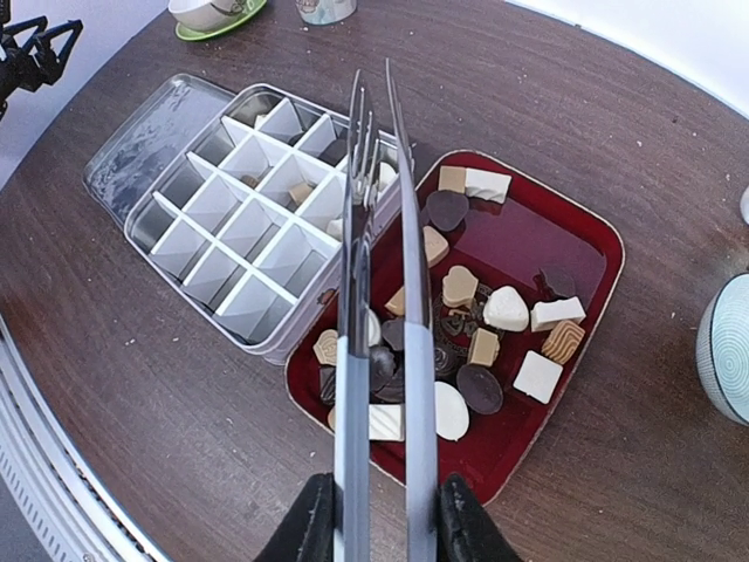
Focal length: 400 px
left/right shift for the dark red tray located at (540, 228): 12.5cm right
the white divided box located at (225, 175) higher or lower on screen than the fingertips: higher
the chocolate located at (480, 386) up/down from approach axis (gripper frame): 7.4cm down
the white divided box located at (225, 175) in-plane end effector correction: 12.5cm left and 4.5cm up
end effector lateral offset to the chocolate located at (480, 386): 6.2cm right
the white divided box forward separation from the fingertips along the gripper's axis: 23.7cm
